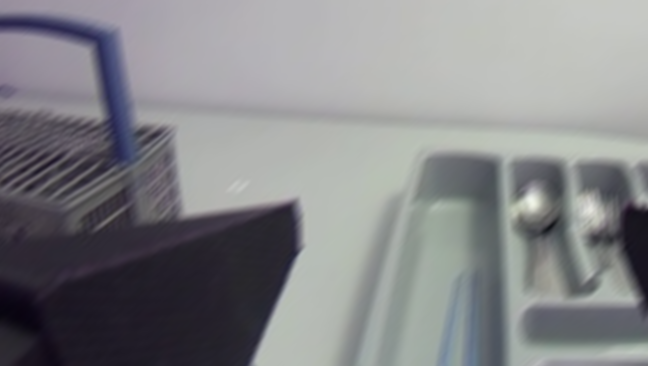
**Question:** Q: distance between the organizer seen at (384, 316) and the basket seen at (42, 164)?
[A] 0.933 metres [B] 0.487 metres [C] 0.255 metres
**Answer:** [C]

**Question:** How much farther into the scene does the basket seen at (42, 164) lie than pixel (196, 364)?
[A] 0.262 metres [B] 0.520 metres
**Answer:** [A]

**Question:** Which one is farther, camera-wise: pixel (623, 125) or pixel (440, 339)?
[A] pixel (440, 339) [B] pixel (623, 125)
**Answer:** [B]

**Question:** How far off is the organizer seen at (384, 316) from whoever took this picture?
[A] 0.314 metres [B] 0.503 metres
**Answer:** [A]

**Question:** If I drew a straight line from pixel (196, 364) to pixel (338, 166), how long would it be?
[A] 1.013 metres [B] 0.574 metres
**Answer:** [B]

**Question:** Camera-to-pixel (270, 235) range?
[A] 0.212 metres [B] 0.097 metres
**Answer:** [B]

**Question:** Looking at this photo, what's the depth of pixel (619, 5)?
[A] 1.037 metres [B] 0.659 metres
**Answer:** [B]

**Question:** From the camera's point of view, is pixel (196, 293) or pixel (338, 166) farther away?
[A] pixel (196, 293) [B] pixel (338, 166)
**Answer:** [B]

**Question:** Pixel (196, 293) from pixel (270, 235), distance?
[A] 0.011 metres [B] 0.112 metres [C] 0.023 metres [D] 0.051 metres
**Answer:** [C]

